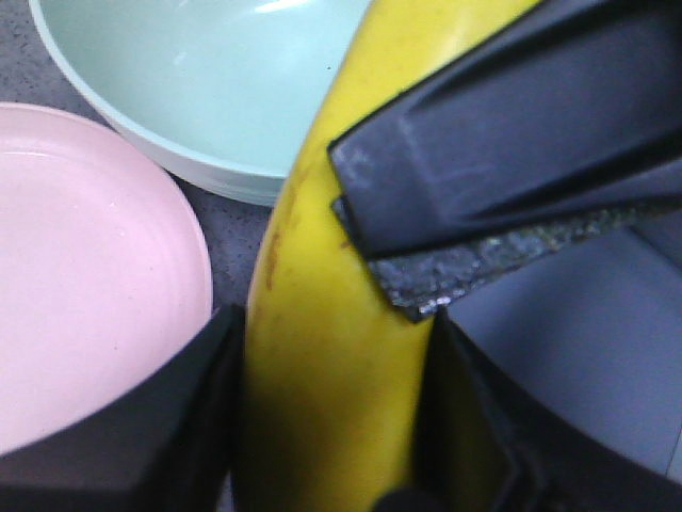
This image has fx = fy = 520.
[request] Can you see whether pixel (204, 310) or pixel (493, 210) is farther from the camera?
A) pixel (493, 210)
B) pixel (204, 310)
[reply] B) pixel (204, 310)
[request] Which is the closer of the two, pixel (519, 320) or pixel (181, 368)?
A) pixel (519, 320)
B) pixel (181, 368)
[reply] B) pixel (181, 368)
[request] Pixel (363, 220) is how far from the camera?
A) 13 cm
B) 9 cm
C) 18 cm
D) 26 cm
[reply] B) 9 cm
[request] how far away is pixel (147, 427) from the camera in this shot
A) 12 cm
B) 7 cm
[reply] B) 7 cm
[request] I want to know how far pixel (536, 159) is from the camera.
A) 4 cm
B) 1 cm
C) 8 cm
D) 2 cm
[reply] C) 8 cm
